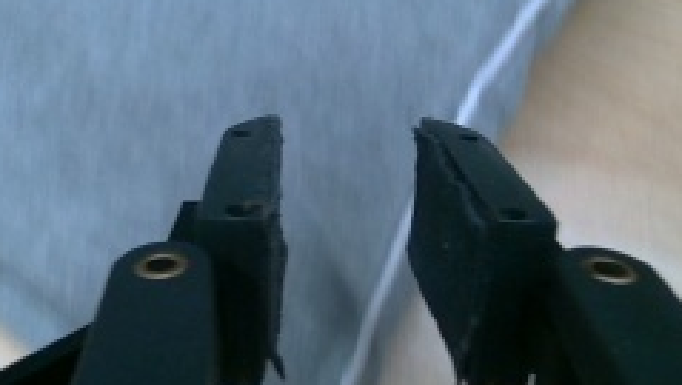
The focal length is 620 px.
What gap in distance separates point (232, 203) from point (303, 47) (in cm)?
10.5

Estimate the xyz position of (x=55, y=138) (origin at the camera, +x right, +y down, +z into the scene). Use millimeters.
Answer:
(-81, -15, 169)

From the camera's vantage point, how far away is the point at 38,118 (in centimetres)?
17.2

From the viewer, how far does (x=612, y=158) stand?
0.562ft

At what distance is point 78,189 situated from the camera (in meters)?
0.16

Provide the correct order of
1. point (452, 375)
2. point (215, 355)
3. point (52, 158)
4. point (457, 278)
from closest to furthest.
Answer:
point (215, 355)
point (457, 278)
point (452, 375)
point (52, 158)

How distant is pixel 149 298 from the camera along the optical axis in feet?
0.21

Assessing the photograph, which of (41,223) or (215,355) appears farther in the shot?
(41,223)

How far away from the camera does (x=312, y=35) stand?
0.17 metres

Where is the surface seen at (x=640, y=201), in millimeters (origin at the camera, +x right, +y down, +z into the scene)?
(77, 2, 165)

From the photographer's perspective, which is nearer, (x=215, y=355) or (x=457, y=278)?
(x=215, y=355)

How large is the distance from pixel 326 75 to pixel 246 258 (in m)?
0.10

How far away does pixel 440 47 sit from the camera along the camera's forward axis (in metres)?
0.17

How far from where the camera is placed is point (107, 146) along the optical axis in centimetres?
16.8

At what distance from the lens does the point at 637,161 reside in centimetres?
17.1

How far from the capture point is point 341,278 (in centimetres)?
14.4

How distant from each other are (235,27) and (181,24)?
0.02m

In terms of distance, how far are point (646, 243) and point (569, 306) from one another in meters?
0.10

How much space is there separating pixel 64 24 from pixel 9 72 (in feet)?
0.07

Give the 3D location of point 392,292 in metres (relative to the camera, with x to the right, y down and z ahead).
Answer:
(0.012, 0.023, 0.147)

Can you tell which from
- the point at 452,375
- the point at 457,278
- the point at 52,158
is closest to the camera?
the point at 457,278

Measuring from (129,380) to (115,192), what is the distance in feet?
0.39
